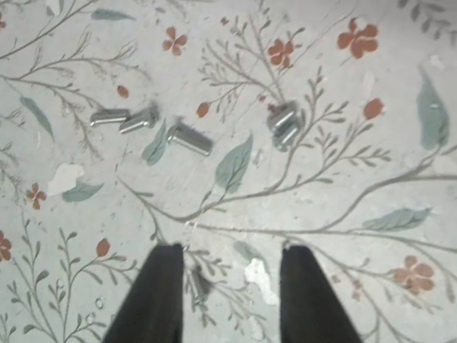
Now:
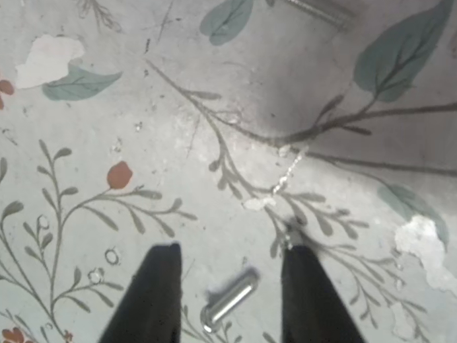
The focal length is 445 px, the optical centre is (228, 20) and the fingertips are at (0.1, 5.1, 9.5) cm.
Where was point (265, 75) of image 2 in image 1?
[174, 181]
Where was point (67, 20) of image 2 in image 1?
[75, 154]
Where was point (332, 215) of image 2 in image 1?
[213, 262]
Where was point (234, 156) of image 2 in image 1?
[162, 230]
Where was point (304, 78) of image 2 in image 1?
[192, 182]
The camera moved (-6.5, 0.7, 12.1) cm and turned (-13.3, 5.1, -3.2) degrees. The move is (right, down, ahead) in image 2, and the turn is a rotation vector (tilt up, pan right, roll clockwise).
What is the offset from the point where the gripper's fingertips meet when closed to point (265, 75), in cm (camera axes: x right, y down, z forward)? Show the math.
Same point in image 1: (174, 181)
Lens distortion: small
Corrected for the turn = (174, 181) rotated by (13.3, -5.1, 3.2) degrees = (131, 69)
Disparity in x = 131 - 265 = -134 px
Pixels from centre = 131 - 228 = -97 px
Depth = (focal length * move right - pixels from centre * move ahead) / disparity = (445 * (-6.5) - (-97) * 12.1) / (-134) = (-2892.5 - (-1173.7)) / (-134) = -1718.8 / (-134) = 12.8 cm
Right of the camera = (x - centre x) * depth / focal length = (265 - 228) * 12.8 / 445 = 1.1 cm
Down from the camera = (y - centre y) * depth / focal length = (75 - 20) * 12.8 / 445 = 1.6 cm
Offset = (right, down, depth) - fingertips = (1.1, 1.6, 12.8) - (0.1, 5.1, 9.5) = (1.0, -3.5, 3.3) cm
If I closed now, would that point be between the fingertips? no
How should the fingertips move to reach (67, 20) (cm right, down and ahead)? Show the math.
Same point in image 1: (75, 154)
Lens distortion: small
Corrected for the turn = (75, 154) rotated by (13.3, -5.1, 3.2) degrees = (32, 40)
Disparity in x = 32 - 67 = -35 px
Pixels from centre = 32 - 228 = -196 px
Depth = (focal length * move right - pixels from centre * move ahead) / disparity = (445 * (-6.5) - (-196) * 12.1) / (-35) = (-2892.5 - (-2371.6)) / (-35) = -520.9 / (-35) = 14.9 cm
Right of the camera = (x - centre x) * depth / focal length = (67 - 228) * 14.9 / 445 = -5.4 cm
Down from the camera = (y - centre y) * depth / focal length = (20 - 20) * 14.9 / 445 = 0.0 cm
Offset = (right, down, depth) - fingertips = (-5.4, 0.0, 14.9) - (0.1, 5.1, 9.5) = (-5.5, -5.1, 5.4) cm
If I closed now, would that point be between the fingertips? no
